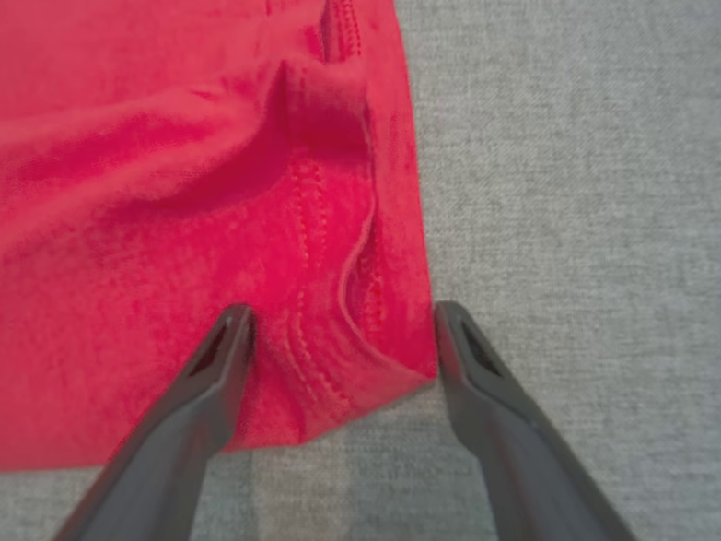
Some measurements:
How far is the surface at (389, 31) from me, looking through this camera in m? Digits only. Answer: 0.122
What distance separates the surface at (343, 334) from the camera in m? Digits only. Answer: 0.096
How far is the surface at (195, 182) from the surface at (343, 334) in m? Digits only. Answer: 0.049
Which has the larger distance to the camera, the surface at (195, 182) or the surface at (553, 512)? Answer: surface at (195, 182)
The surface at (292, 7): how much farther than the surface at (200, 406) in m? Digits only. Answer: 0.047
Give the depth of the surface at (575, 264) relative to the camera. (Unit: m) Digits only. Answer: 0.105
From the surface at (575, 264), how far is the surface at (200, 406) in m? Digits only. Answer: 0.085
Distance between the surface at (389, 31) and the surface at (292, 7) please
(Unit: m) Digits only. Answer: 0.027
